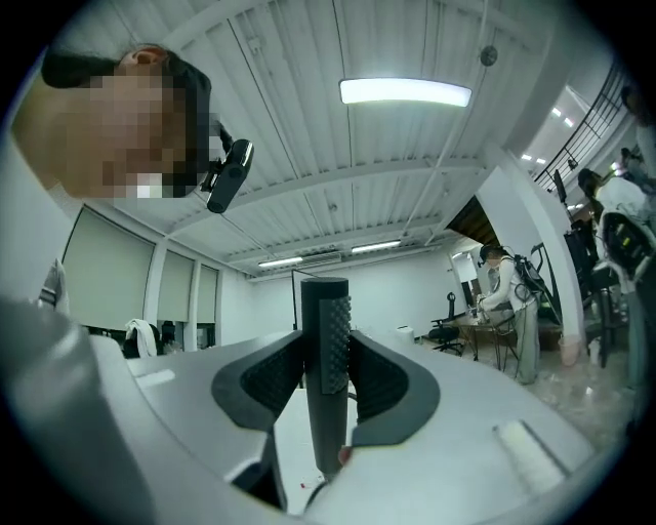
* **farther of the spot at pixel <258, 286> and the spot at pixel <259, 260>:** the spot at pixel <258, 286>
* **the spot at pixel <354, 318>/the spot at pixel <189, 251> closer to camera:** the spot at pixel <189, 251>
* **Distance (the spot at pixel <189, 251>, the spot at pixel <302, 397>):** 3.68 meters
